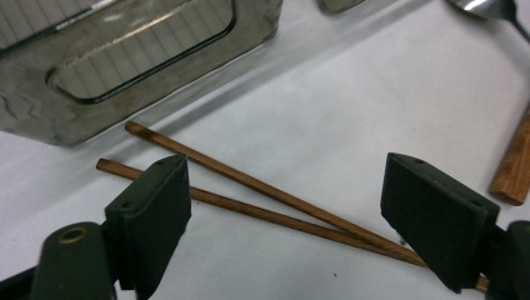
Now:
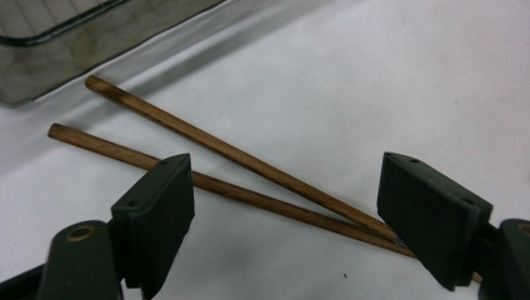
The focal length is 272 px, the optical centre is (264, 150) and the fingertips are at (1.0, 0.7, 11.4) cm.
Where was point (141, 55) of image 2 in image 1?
[166, 104]
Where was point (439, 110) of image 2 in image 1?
[401, 136]
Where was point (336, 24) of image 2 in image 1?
[315, 74]
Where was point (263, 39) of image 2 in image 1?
[259, 88]
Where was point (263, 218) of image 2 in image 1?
[264, 228]
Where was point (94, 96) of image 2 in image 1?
[130, 136]
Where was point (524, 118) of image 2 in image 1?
[469, 140]
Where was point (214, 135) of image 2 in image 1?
[224, 163]
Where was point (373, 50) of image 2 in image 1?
[345, 92]
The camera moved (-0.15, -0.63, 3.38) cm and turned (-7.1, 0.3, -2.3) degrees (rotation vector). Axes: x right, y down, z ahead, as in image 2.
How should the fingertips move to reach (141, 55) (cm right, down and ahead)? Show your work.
In image 1: (166, 104)
Lens distortion: small
Corrected for the turn = (166, 104) rotated by (7.1, -0.3, 2.3) degrees = (164, 64)
Shift in x = 164 - 141 = 23 px
Pixels from centre = 164 - 264 = -100 px
Depth = (focal length × move right - pixels from centre × move ahead) / shift = (272 × (-0.15) - (-100) × 3.38) / 23 = (-40.8 - (-338)) / 23 = 297.2 / 23 = 12.9 cm
Right of the camera = (x - centre x) × depth / focal length = (141 - 264) × 12.9 / 272 = -5.8 cm
Down from the camera = (y - centre y) × depth / focal length = (55 - 150) × 12.9 / 272 = -4.5 cm
Offset = (right, down, depth) - fingertips = (-5.8, -4.5, 12.9) - (1.0, 0.7, 11.4) = (-6.8, -5.2, 1.5) cm
Between the fingers? no
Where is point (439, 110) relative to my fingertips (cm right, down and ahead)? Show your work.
In image 1: (401, 136)
Lens distortion: small
Corrected for the turn = (401, 136) rotated by (7.1, -0.3, 2.3) degrees = (402, 107)
Shift in x = 402 - 439 = -37 px
Pixels from centre = 402 - 264 = 138 px
Depth = (focal length × move right - pixels from centre × move ahead) / shift = (272 × (-0.15) - 138 × 3.38) / (-37) = (-40.8 - 466.44) / (-37) = -507.24 / (-37) = 13.7 cm
Right of the camera = (x - centre x) × depth / focal length = (439 - 264) × 13.7 / 272 = 8.8 cm
Down from the camera = (y - centre y) × depth / focal length = (110 - 150) × 13.7 / 272 = -2.0 cm
Offset = (right, down, depth) - fingertips = (8.8, -2.0, 13.7) - (1.0, 0.7, 11.4) = (7.8, -2.7, 2.3) cm
Between the fingers? no
